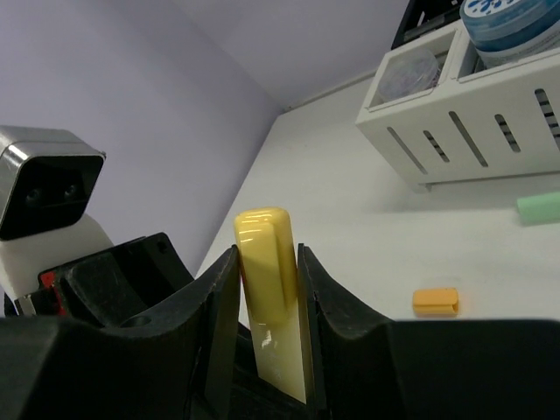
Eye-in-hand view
Operator: Is the separation between point (37, 79) and the camera under 20 cm?
Robot: nope
Operator: Is the separation between point (242, 270) and the camera under 10 cm?
Robot: nope
Operator: Is the separation between point (62, 53) and the camera under 100 cm?
Robot: yep
